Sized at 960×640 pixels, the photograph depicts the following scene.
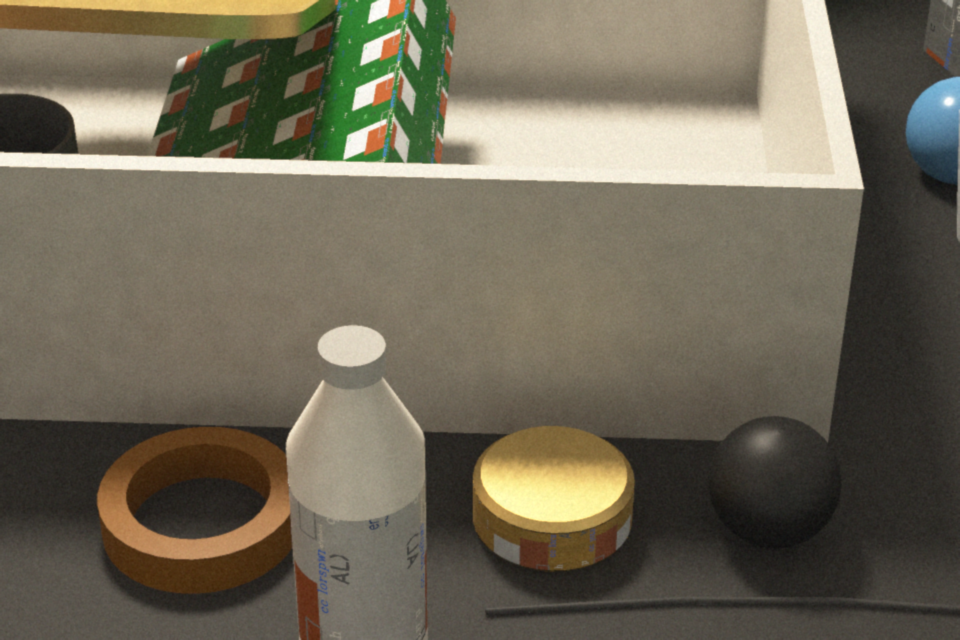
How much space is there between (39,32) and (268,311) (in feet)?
1.460

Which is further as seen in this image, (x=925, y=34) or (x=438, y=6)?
(x=925, y=34)

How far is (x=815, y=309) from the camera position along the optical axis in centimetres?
107.4

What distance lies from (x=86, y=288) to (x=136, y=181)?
77mm

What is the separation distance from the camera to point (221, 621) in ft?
3.326

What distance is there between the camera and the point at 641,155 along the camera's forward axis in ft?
4.494

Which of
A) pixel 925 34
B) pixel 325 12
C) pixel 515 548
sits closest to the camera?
pixel 515 548

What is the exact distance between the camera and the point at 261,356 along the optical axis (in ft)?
3.637

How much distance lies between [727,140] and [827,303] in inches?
13.21

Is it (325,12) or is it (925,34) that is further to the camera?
(925,34)

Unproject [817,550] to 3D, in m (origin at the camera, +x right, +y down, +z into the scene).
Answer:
(0.178, 0.122, 1.058)

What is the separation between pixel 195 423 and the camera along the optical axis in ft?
3.737

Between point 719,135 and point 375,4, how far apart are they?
266mm

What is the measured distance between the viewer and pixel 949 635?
100.9cm

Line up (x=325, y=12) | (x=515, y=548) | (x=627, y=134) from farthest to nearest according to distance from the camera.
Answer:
(x=627, y=134)
(x=325, y=12)
(x=515, y=548)

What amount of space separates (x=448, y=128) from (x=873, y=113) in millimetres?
302

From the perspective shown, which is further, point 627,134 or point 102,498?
point 627,134

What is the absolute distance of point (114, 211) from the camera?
105.5 cm

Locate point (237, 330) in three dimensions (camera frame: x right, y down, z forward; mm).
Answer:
(-133, 6, 1098)

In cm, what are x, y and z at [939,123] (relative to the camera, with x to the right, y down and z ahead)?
(29.9, -12.8, 130.6)

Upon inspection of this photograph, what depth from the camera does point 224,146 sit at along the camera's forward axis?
122.9 centimetres

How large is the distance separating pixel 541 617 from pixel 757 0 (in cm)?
55.5

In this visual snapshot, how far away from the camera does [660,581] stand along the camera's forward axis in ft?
3.408
